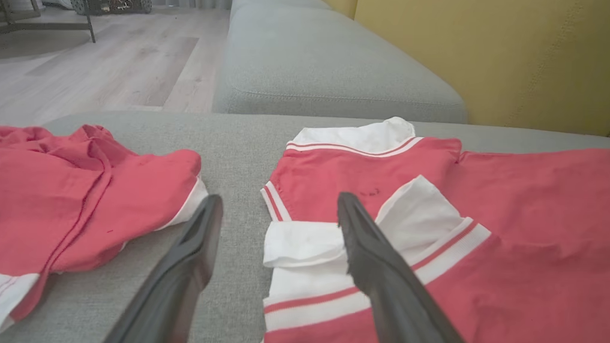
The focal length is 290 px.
Operator: How far is the spot at pixel (x=146, y=337) from where the picture was taken, in cm?
Robot: 5.4
Operator: In this image, which is closer: the spot at pixel (x=165, y=218) or the spot at pixel (x=579, y=209)?
Robot: spot at pixel (x=165, y=218)
Operator: Along the viewing direction, how far away is the spot at pixel (x=173, y=18), in cm?
Robot: 260.9
Operator: Pick the farther one: the spot at pixel (x=14, y=331) or the spot at pixel (x=68, y=232).
Robot: spot at pixel (x=68, y=232)
Operator: How long would a straight line from the spot at pixel (x=89, y=56) to the spot at pixel (x=14, y=331) be, in cm?
Robot: 192.1
Operator: distance camera the spot at pixel (x=89, y=56)
Answer in cm.
Robot: 155.3
Operator: So how far is the spot at pixel (x=68, y=232) from the spot at pixel (x=146, y=337), in cm?
Robot: 17.6
